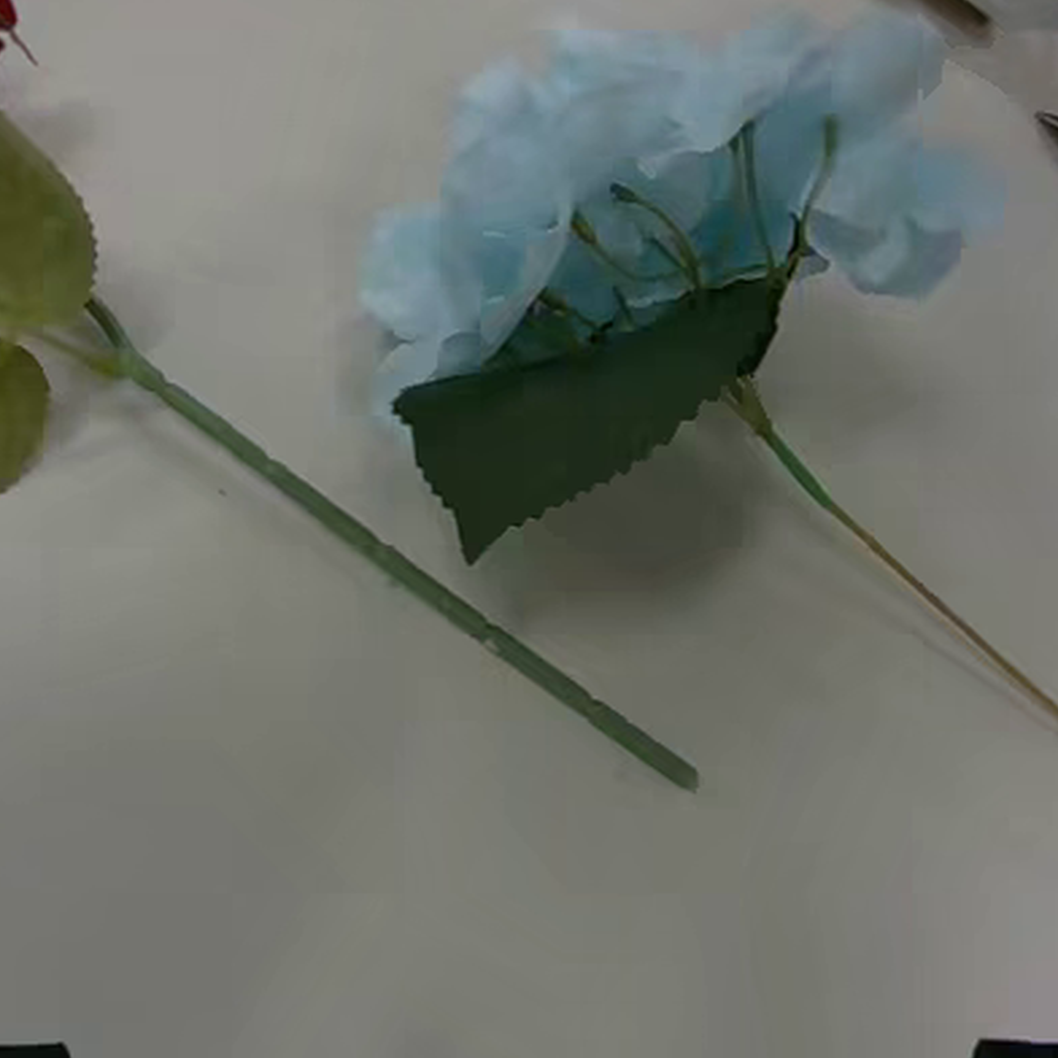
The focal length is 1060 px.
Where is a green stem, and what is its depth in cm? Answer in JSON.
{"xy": [130, 365], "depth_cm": 26.0}
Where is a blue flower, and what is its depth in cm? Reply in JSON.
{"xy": [614, 184], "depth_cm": 25.5}
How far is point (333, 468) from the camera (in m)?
0.272
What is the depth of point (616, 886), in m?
0.243
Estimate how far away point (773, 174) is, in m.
0.275
